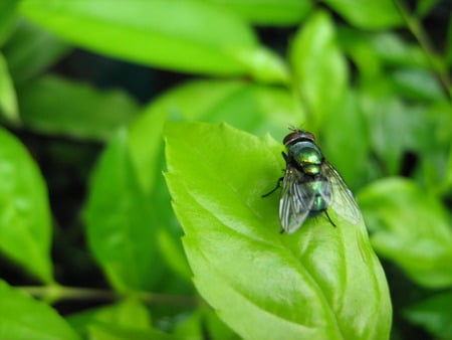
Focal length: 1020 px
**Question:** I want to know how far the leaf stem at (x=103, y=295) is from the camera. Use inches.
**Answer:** Roughly 5.1 in.

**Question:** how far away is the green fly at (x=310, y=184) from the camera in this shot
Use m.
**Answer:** Roughly 0.109 m from the viewpoint.

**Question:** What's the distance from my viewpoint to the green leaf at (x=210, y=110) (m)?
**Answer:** 0.159 m or so.

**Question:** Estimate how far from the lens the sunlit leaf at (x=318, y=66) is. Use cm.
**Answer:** Around 14.9 cm.

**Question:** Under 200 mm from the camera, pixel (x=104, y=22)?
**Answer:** yep

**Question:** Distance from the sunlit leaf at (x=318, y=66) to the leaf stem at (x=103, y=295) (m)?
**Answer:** About 0.047 m, straight-line.

